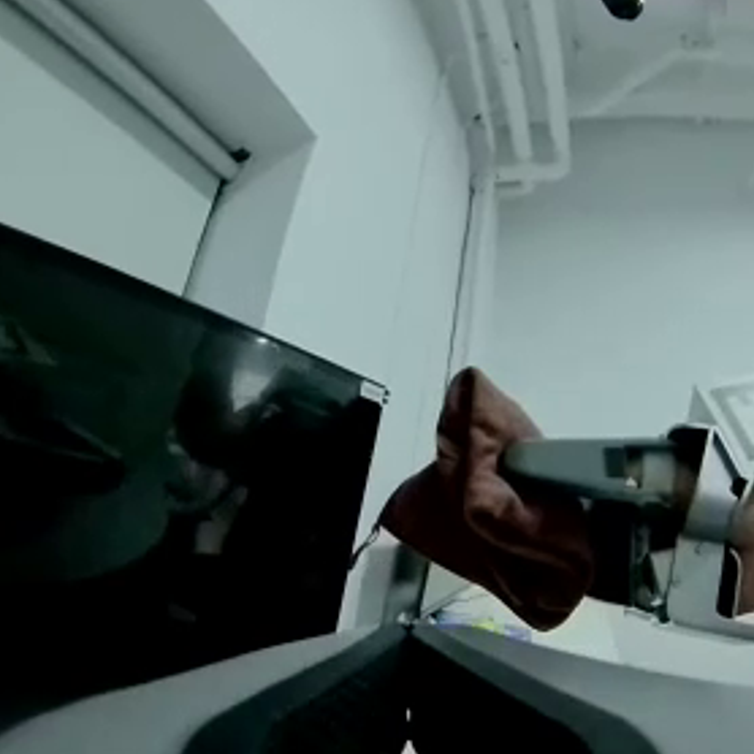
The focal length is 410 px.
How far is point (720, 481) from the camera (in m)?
0.186
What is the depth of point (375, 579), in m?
1.117
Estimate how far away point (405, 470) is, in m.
1.332
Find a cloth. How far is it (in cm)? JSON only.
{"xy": [511, 543], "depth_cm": 23.5}
